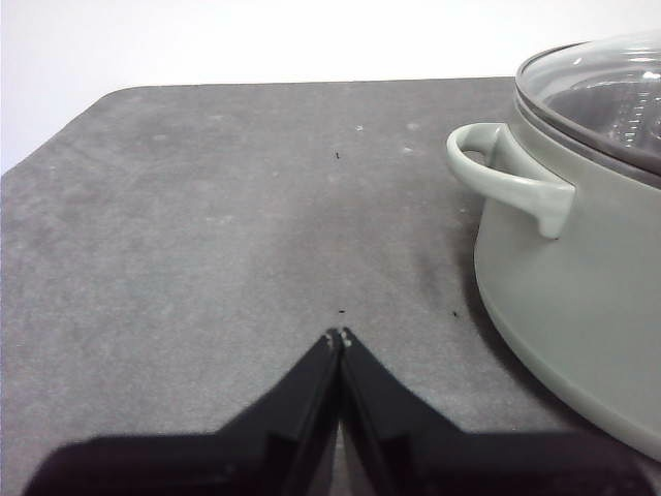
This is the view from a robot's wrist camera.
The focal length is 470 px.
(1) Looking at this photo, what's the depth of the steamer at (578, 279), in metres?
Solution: The camera is 0.197 metres from the steamer at (578, 279).
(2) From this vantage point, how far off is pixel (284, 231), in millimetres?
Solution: Around 390 millimetres.
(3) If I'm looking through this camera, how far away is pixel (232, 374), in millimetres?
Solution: Around 271 millimetres.
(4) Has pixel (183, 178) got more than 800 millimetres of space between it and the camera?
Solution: No.
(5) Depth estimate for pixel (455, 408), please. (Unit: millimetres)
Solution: About 249 millimetres from the camera.
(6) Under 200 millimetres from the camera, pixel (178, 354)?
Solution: No.
